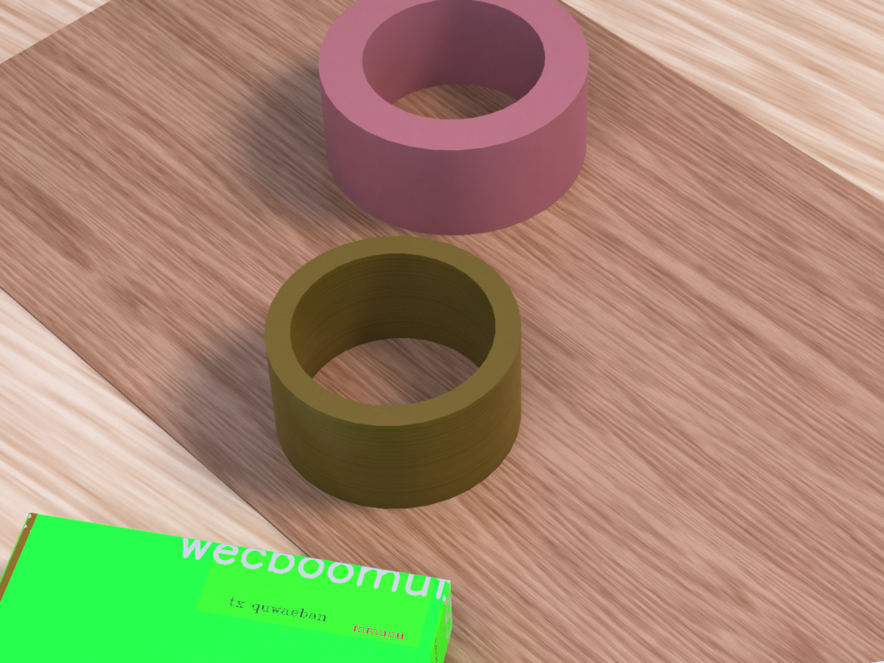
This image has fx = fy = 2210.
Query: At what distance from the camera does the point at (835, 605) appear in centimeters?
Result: 78.3
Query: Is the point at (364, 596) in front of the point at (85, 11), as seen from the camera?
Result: yes
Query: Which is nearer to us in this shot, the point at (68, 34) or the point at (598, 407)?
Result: point at (598, 407)
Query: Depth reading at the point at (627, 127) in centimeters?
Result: 95.4
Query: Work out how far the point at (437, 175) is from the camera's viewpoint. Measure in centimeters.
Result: 88.8
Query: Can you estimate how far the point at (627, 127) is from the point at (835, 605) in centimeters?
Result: 25.9
